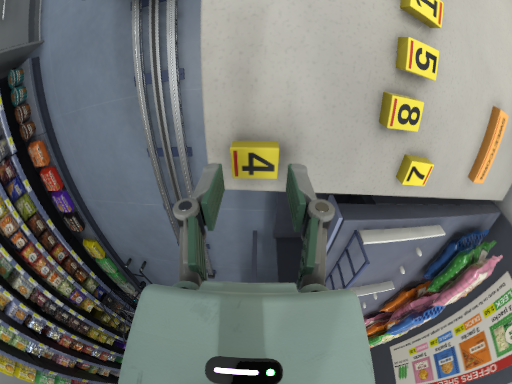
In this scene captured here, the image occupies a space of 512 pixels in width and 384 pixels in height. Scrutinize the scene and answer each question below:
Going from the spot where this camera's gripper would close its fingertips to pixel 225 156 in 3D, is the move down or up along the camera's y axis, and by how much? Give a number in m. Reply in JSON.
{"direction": "up", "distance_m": 0.030}

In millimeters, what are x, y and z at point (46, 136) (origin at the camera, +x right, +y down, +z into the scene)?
(-1572, -416, 835)

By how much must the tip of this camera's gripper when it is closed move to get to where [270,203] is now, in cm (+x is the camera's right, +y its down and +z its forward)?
(9.8, 8.0, 118.6)

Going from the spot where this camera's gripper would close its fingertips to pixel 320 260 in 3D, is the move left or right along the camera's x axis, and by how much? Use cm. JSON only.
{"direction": "right", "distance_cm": 2.8}

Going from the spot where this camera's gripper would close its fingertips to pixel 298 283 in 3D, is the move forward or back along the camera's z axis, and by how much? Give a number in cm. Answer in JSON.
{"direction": "back", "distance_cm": 5.0}

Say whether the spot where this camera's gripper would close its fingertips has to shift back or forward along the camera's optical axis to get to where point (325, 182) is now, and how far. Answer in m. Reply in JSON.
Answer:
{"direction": "forward", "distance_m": 0.057}

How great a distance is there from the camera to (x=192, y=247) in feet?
0.269

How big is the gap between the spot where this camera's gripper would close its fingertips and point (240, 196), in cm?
115.9

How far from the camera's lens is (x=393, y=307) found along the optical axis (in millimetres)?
367

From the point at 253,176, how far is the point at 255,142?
1.16 inches

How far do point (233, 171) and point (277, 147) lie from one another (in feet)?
0.141

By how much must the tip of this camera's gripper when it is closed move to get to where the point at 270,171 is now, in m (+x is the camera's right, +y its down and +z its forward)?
(0.013, -0.015, 0.032)

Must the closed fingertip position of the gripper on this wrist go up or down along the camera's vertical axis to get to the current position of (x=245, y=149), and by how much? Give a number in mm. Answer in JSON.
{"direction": "up", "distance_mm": 31}

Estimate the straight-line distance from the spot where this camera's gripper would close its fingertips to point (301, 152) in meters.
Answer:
0.065

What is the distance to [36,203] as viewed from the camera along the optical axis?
813 millimetres

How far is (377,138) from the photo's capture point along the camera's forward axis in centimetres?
16.0

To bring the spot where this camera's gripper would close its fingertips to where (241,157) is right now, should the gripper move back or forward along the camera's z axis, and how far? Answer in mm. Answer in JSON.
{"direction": "forward", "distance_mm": 24}

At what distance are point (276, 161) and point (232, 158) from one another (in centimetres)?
3.7

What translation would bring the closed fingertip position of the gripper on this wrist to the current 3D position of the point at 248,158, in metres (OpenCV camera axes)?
(-0.005, -0.025, 0.025)

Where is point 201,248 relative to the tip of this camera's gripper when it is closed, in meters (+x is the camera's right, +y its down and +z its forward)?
(-0.027, 0.032, -0.039)
